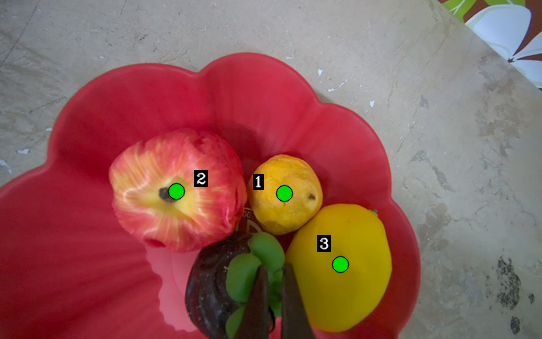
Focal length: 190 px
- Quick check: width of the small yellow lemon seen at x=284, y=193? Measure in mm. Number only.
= 52
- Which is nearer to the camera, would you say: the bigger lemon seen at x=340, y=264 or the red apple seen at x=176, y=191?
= red apple
